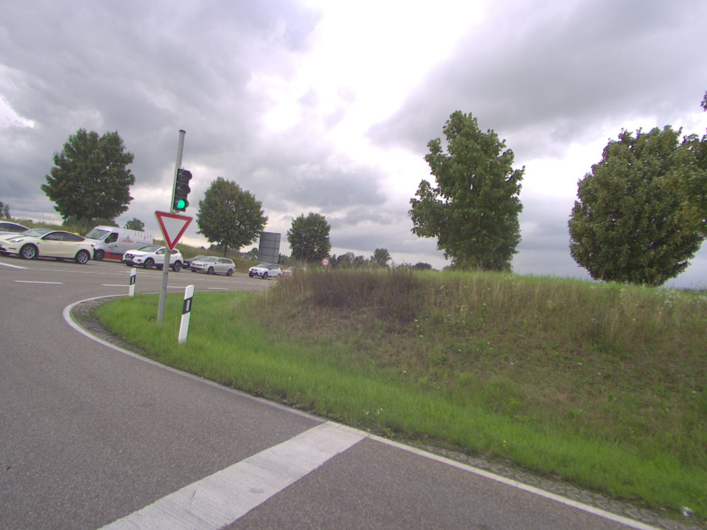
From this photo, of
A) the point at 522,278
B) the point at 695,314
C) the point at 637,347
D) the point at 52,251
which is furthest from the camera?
the point at 52,251

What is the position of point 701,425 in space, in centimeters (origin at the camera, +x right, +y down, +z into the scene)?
(432, 193, 555)

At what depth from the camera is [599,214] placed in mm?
31882

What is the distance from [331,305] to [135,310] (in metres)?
4.25

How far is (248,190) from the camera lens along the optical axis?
56.4 meters

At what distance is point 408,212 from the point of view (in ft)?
54.1

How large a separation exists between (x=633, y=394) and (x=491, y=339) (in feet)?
7.53

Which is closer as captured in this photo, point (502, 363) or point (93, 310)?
point (502, 363)

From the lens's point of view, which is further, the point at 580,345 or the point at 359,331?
the point at 359,331

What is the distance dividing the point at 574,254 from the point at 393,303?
3010 centimetres

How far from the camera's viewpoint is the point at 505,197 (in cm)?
1475

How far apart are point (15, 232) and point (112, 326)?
2134 centimetres

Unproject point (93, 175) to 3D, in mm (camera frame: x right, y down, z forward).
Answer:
(-23597, -7788, 38842)

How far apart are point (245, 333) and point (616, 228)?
101 ft

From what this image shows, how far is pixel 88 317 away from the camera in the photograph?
8.73m

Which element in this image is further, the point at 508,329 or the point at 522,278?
the point at 522,278

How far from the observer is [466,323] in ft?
27.3

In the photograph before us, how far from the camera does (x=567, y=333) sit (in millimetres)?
7602

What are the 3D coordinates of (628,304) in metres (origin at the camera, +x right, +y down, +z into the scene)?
(4.81, 0.67, 7.84)

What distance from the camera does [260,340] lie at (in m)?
8.66

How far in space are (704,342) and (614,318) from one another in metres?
1.19

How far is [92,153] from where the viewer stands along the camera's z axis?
38.2 m

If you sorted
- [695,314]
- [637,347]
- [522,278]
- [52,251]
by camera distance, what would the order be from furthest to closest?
[52,251] → [522,278] → [695,314] → [637,347]
